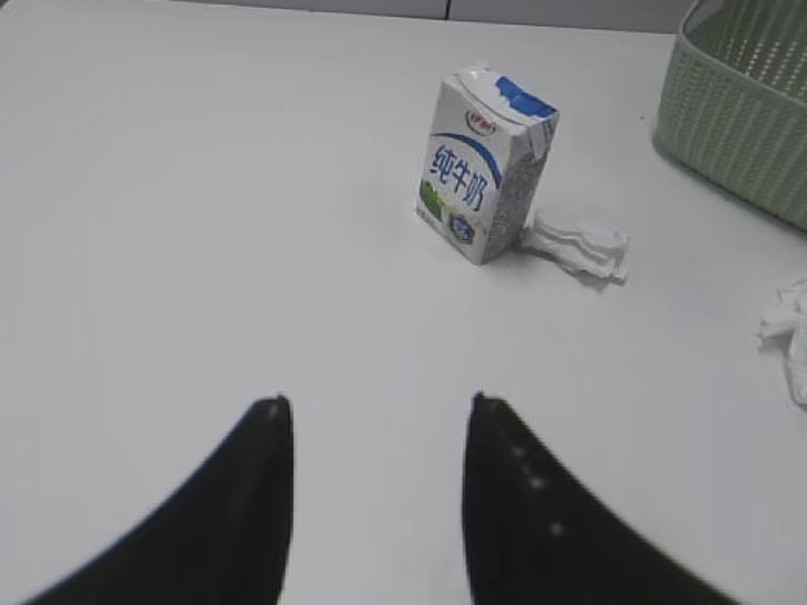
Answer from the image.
Taking its longest dimension, the carton measures about 11.2 cm.
The span of the carton from edge to edge is 7.2 cm.
Measured point to point, the carton seen at (481, 168) and the basket seen at (773, 106) are 20.3 cm apart.
